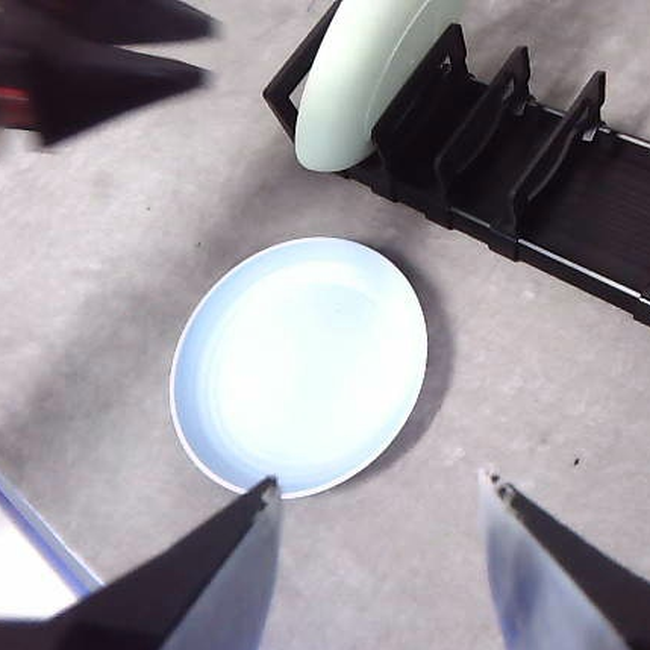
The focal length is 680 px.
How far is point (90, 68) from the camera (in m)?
0.344
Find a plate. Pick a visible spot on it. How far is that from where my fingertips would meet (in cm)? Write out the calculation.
Where the fingertips would meet: pixel (391, 493), depth ~ 13.4 cm
Plate: pixel (300, 355), depth ~ 51.6 cm
Forward = object depth - fingertip depth = 51.6 - 13.4 = 38.2 cm
Right of the fingertips ~ -6.9 cm
Down from the fingertips ~ -3.0 cm
Distance = sqrt(forward**2 + right**2 + down**2) = sqrt(38.2**2 + (-6.9)**2 + (-3.0)**2) = 38.9 cm
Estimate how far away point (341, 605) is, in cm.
44.3
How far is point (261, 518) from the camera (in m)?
0.108
